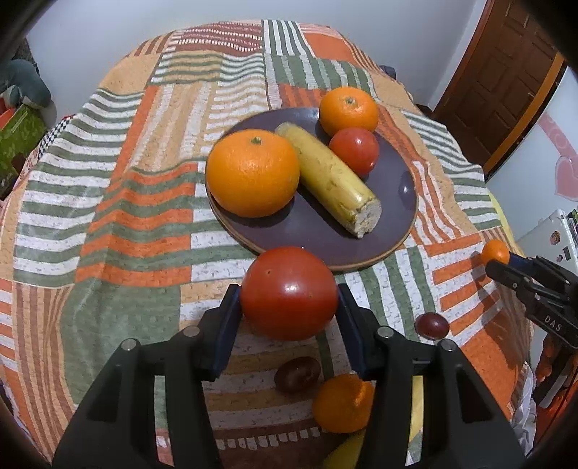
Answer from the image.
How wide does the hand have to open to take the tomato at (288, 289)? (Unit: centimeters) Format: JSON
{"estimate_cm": 4.6}
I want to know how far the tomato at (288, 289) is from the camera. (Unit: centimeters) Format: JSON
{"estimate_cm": 9.2}
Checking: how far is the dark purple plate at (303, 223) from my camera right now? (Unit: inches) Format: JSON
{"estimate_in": 6.7}
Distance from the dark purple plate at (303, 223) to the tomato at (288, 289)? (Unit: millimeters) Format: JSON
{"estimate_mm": 85}
